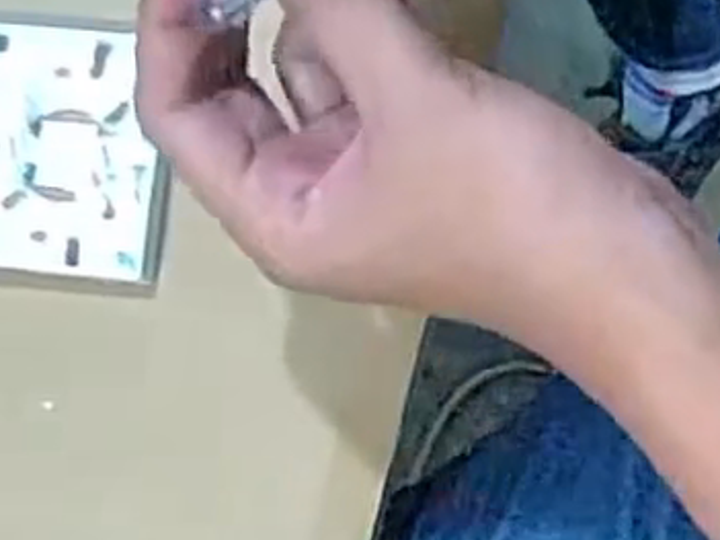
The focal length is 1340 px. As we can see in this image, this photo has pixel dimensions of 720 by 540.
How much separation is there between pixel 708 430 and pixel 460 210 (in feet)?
0.25

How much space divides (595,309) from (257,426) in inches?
7.95

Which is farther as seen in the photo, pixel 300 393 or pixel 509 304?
pixel 300 393

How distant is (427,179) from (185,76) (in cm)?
6.7

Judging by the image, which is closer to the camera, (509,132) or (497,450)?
(509,132)

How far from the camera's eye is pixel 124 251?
47.5 centimetres

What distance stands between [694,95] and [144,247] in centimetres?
57.5

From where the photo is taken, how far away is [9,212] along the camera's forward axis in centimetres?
48.6

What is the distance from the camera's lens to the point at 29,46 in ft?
1.62

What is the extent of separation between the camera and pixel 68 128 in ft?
1.60

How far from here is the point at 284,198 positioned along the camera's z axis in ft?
1.06

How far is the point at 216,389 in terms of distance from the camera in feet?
1.60

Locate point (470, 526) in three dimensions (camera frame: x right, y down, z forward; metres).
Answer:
(0.038, 0.088, 0.459)

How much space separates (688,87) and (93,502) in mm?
591

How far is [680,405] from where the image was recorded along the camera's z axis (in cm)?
31.0

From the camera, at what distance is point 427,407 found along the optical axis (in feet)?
1.50

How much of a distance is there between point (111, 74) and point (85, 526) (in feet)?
0.54

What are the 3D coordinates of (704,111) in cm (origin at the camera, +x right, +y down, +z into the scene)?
(24.6, -11.3, 94.1)

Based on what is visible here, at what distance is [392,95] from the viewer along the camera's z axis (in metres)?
0.32

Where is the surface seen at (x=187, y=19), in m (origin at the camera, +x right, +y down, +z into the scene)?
(-0.042, -0.062, 0.334)

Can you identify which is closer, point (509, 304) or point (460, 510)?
point (509, 304)
